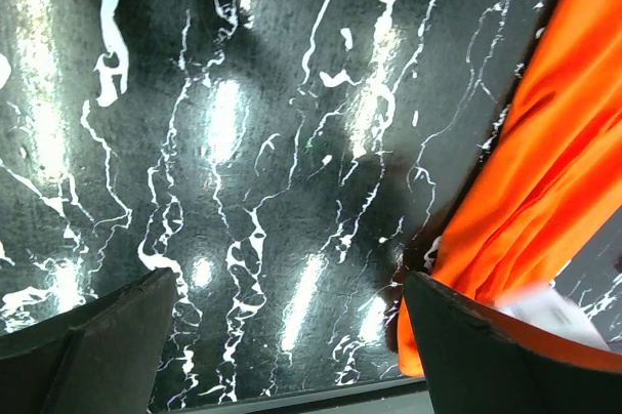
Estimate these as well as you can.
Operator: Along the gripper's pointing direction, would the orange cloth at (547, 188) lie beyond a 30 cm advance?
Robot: Nope.
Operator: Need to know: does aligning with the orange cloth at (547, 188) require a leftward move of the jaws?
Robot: Nope.
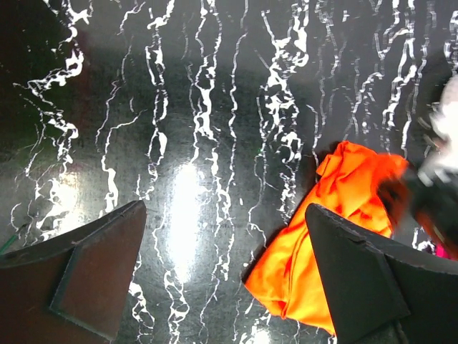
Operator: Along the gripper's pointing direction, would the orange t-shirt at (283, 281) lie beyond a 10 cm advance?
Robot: Nope.
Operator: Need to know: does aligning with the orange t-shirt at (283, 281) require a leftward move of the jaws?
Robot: Nope.
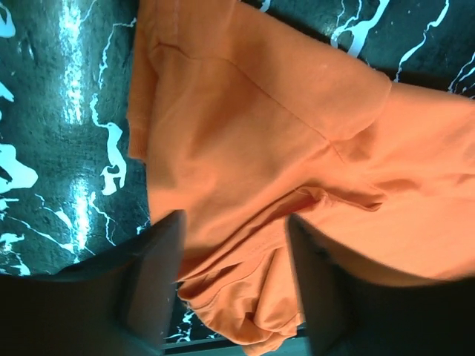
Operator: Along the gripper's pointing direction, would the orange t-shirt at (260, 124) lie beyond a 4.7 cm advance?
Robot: Nope.
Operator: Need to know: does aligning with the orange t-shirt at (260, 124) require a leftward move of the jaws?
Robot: Nope.
